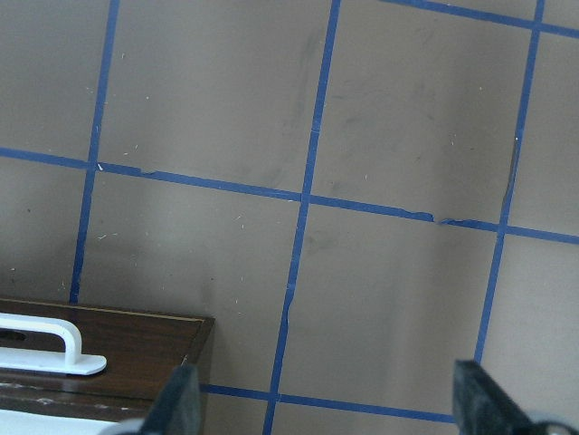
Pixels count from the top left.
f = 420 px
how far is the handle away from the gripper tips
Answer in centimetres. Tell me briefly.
Approximately 28.6 centimetres.
